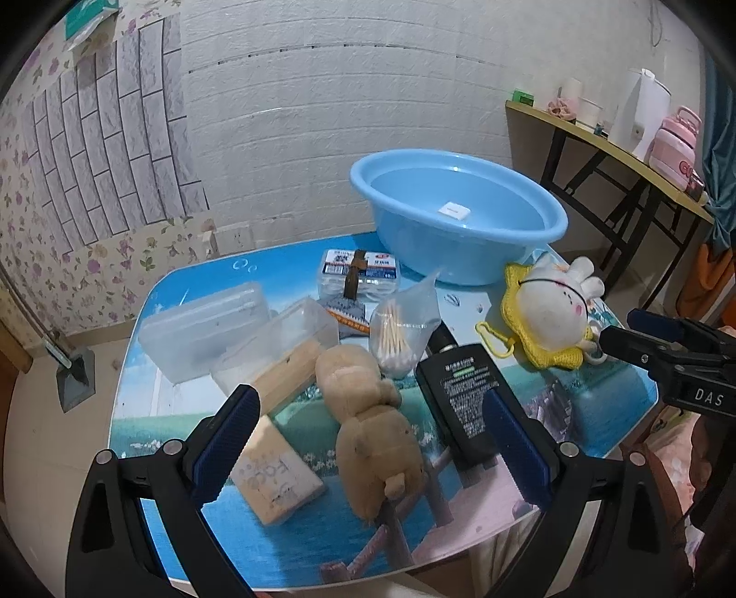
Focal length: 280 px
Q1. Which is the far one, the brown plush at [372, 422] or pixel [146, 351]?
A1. Pixel [146, 351]

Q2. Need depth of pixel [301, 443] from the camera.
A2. Around 18.2 centimetres

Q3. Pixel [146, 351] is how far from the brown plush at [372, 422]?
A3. Around 18.6 centimetres

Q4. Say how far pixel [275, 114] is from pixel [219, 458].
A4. Around 73.0 centimetres

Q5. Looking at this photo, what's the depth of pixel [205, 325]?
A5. Around 18.6 centimetres

